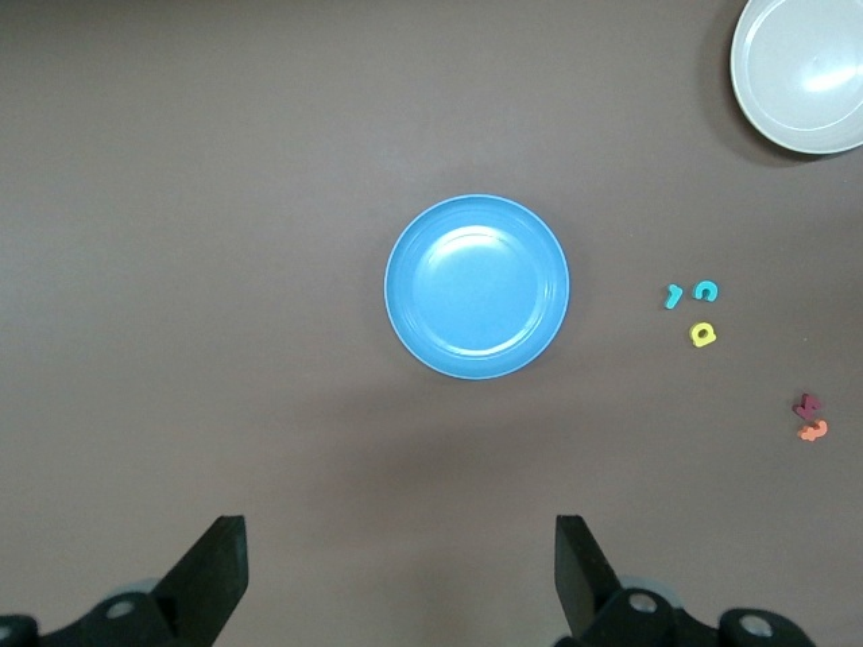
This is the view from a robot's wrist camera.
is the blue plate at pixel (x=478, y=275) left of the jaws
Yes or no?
No
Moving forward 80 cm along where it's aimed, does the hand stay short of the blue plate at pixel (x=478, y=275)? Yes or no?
No
